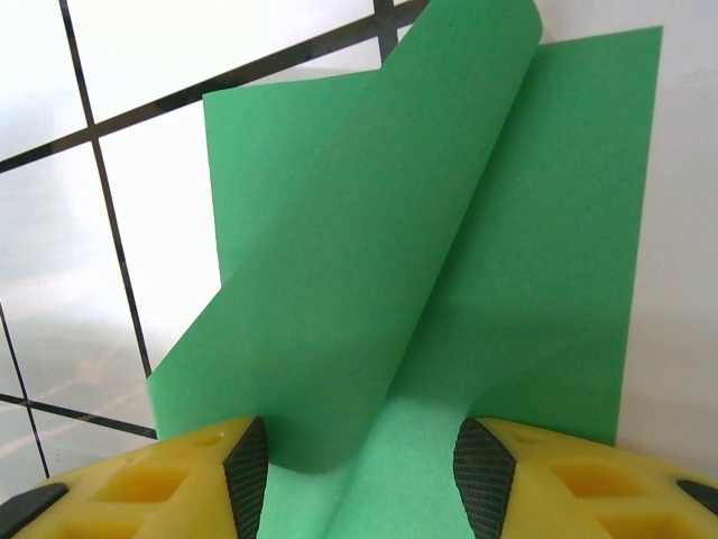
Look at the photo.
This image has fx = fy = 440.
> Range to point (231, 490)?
About 7.4 cm.
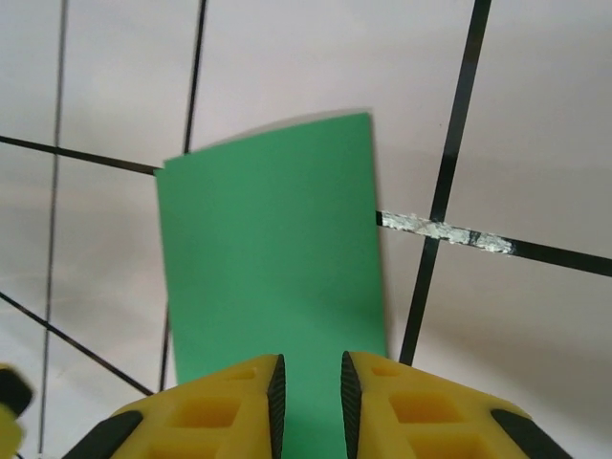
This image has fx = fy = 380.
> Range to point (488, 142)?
About 9.5 cm.
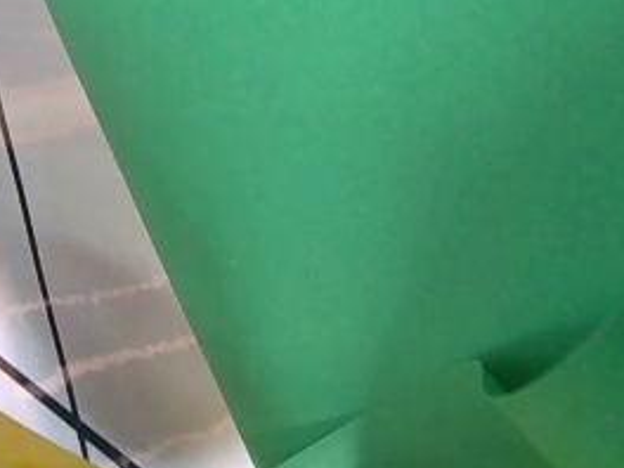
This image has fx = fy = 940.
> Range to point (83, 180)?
About 14.0 cm.
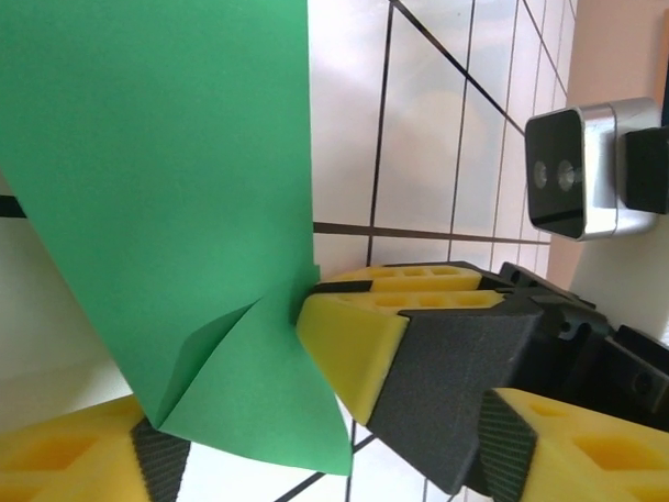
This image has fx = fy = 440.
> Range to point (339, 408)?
About 17.4 cm.
